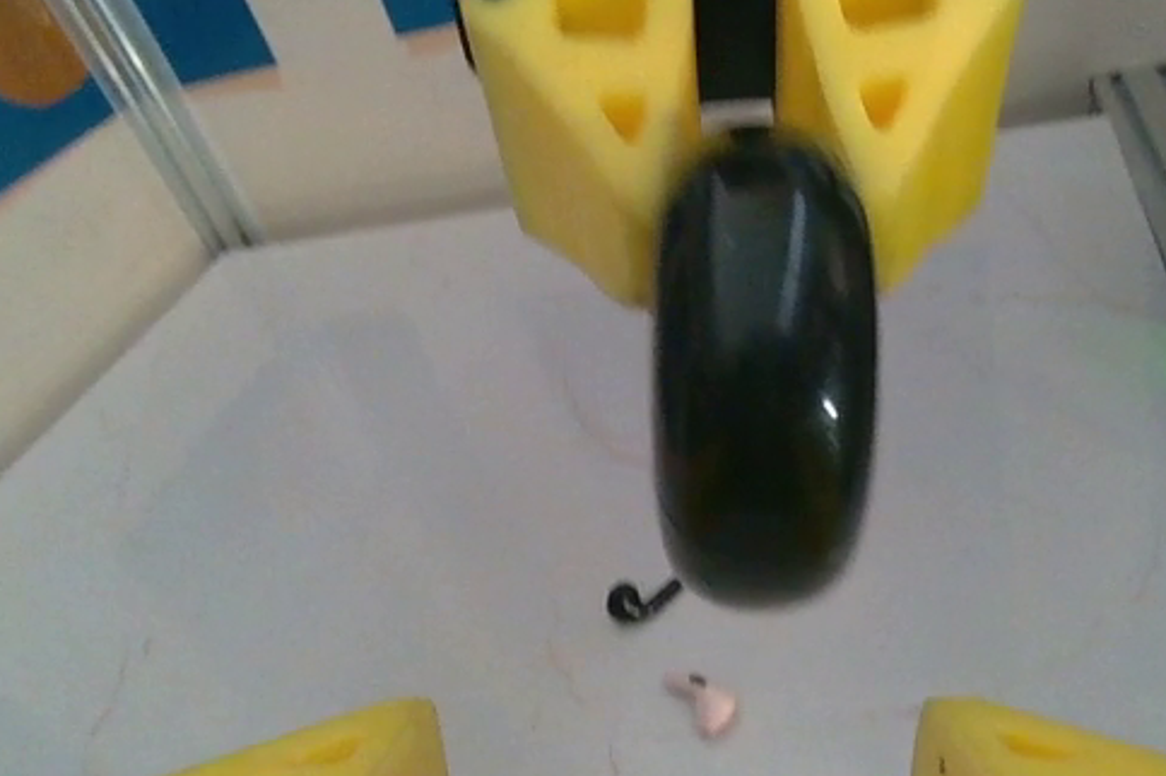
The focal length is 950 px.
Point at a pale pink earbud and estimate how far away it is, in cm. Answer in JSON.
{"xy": [714, 704], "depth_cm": 33.0}
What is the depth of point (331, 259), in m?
0.746
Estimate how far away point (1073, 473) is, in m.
0.381
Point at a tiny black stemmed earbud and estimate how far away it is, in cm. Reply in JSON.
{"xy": [627, 608], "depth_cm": 37.9}
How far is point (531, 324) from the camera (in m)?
0.585
